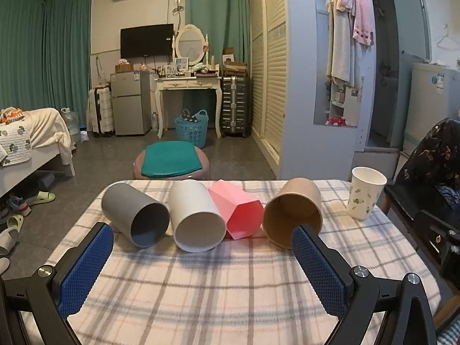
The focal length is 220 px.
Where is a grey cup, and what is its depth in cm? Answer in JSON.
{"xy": [135, 213], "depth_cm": 26.9}
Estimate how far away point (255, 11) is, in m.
2.04
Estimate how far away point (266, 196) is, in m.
0.42
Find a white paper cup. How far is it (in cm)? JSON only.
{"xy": [367, 183], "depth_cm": 28.8}
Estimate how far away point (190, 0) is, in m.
2.29
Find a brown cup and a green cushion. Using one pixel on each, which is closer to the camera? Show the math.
Brown cup: at (296, 205), depth ~ 34.1 cm
Green cushion: at (169, 158), depth ~ 72.8 cm
Depths: 34.1 < 72.8
Closer to the camera: brown cup
